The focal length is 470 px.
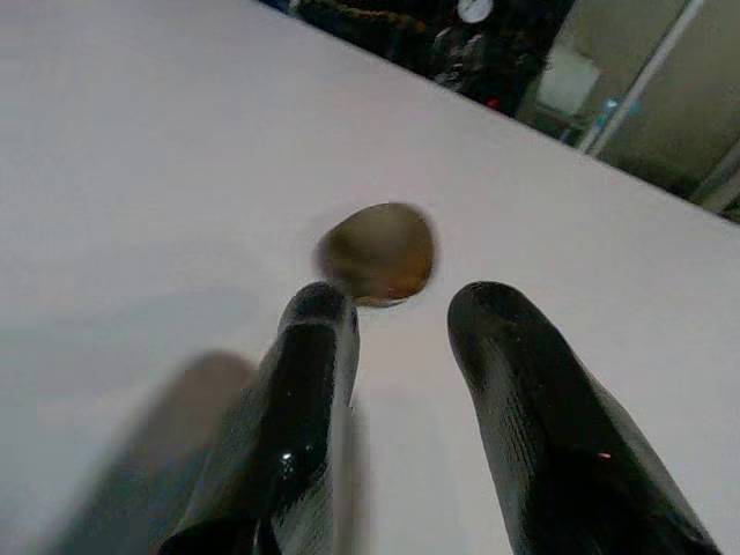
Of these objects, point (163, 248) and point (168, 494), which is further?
point (163, 248)

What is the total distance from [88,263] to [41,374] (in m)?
0.040

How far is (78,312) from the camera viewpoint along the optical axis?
122 millimetres

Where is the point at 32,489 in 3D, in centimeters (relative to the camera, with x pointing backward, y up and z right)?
(-8.9, -4.1, -6.4)

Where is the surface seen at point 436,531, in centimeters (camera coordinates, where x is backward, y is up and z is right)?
(-10.7, -5.9, 1.6)

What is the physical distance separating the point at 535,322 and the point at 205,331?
0.296ft

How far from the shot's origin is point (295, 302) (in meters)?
0.098

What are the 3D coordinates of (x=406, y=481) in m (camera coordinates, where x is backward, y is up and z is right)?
(-0.115, -0.051, 0.009)

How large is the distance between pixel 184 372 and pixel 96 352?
0.070 ft

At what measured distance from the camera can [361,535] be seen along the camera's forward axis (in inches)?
4.08

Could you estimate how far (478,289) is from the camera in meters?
0.097

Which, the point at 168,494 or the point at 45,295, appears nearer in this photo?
the point at 168,494

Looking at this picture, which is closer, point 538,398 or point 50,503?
point 538,398

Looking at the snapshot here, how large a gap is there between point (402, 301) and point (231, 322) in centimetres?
6.0

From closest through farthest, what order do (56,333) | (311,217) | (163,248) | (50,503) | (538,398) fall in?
1. (538,398)
2. (50,503)
3. (56,333)
4. (163,248)
5. (311,217)

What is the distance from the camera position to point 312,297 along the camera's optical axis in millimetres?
96

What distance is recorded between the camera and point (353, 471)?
0.115 meters

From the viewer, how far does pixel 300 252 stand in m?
0.171

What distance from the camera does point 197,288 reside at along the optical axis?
0.142 m

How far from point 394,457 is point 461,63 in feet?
2.600

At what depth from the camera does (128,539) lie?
0.089 metres

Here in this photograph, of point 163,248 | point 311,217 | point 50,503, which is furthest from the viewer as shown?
point 311,217

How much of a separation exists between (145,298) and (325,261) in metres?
0.063
